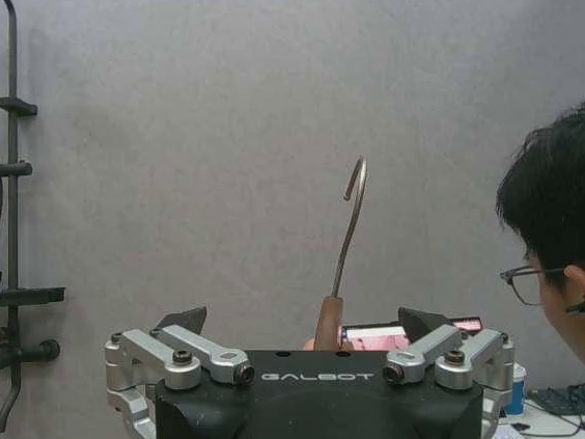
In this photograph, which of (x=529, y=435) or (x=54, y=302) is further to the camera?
(x=54, y=302)

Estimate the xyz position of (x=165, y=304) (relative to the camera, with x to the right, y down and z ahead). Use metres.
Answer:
(-0.367, 0.246, 1.163)

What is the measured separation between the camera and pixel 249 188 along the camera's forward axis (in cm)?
118.9

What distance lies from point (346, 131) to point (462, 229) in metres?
0.436

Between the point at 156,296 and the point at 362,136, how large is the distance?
76.0 cm

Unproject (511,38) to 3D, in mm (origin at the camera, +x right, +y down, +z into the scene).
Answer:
(651, -537, 1214)

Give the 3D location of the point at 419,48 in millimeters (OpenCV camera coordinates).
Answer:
(378, -511, 1217)

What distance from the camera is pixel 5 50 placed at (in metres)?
1.233

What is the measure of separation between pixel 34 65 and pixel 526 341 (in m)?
1.668

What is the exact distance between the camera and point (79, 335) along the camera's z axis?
115.8cm

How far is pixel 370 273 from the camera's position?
1.165 m

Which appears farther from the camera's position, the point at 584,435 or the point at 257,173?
the point at 257,173

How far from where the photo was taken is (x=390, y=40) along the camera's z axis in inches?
48.04

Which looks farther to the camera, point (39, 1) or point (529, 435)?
point (39, 1)

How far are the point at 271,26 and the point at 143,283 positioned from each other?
0.857 meters

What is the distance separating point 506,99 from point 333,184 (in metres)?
0.568

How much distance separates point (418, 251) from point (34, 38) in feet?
4.369

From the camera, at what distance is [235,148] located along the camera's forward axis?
120.0 cm

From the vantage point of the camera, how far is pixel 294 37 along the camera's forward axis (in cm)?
122.5

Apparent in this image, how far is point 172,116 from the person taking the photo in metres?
1.211

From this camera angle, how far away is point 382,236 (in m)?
1.173
